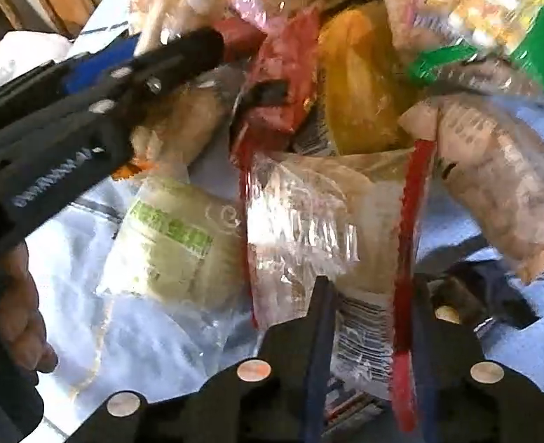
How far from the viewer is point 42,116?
0.126 metres

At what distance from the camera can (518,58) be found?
0.123m

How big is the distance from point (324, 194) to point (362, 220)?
17 mm

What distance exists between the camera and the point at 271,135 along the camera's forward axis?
0.176 meters

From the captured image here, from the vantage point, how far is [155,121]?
0.595 ft

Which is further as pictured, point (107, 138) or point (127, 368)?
point (127, 368)

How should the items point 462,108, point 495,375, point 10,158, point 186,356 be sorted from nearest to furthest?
point 495,375, point 10,158, point 462,108, point 186,356

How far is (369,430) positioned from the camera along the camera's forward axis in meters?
0.161

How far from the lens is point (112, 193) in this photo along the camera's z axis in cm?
28.3

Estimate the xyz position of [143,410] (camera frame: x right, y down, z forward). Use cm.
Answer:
(-2.6, 3.6, 7.6)

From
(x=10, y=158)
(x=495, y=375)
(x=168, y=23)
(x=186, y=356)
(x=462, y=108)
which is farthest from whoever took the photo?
(x=186, y=356)

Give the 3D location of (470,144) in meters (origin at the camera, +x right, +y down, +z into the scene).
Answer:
(0.066, -0.025, 0.133)

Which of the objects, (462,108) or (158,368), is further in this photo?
(158,368)

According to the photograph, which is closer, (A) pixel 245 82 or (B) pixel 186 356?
(A) pixel 245 82

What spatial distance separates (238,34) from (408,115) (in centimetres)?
11.3

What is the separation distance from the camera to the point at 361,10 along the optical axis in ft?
0.623

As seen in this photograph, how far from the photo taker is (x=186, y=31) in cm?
16.4

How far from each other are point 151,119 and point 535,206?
0.155 metres

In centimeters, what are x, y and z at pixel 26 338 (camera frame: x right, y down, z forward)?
(-11.1, 5.2, 16.5)

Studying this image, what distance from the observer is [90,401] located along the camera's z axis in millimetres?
241

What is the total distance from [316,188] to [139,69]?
0.260 ft

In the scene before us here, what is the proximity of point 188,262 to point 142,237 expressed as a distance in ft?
0.082

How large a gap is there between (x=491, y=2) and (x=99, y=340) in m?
0.271
